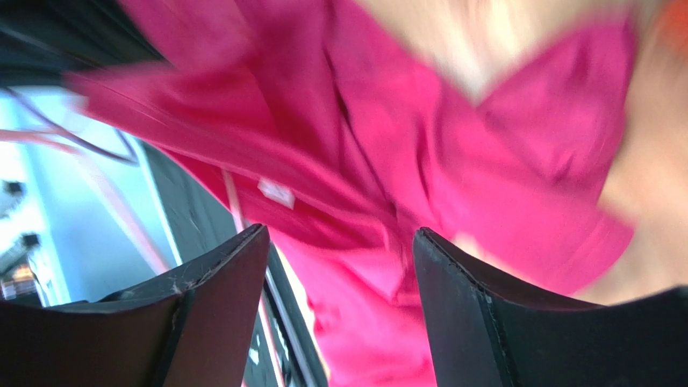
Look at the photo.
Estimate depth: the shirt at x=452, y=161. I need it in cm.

Looks like 24.4cm.

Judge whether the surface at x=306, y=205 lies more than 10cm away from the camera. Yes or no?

yes

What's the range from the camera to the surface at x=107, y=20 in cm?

Roughly 18.9cm from the viewpoint.

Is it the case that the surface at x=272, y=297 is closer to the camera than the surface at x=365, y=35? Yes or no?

no

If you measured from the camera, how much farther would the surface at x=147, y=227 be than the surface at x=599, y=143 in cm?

That's about 27.5cm.

